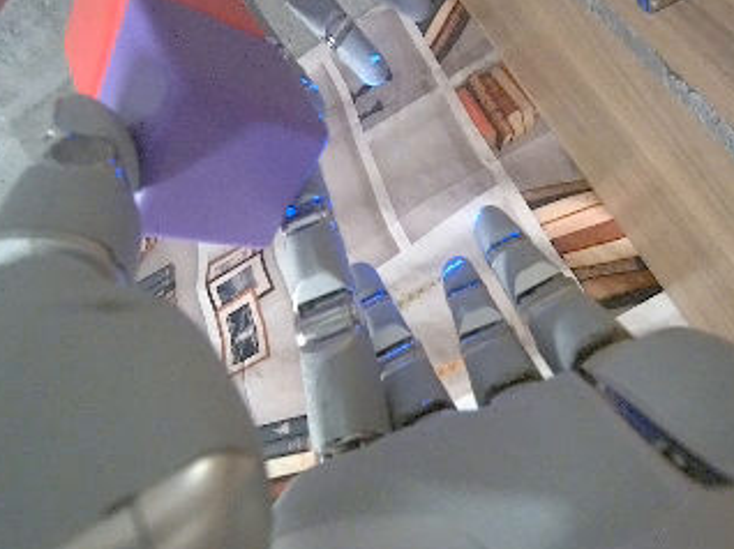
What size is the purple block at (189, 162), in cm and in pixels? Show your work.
Physical size ≈ 5.3 cm
Edges: (159, 234), (244, 32)
Size in pixels = √((244 − 159)² + (234 − 32)²) = 219 px
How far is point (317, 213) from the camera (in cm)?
14.2
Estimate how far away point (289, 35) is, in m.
0.881
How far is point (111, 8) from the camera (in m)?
0.127
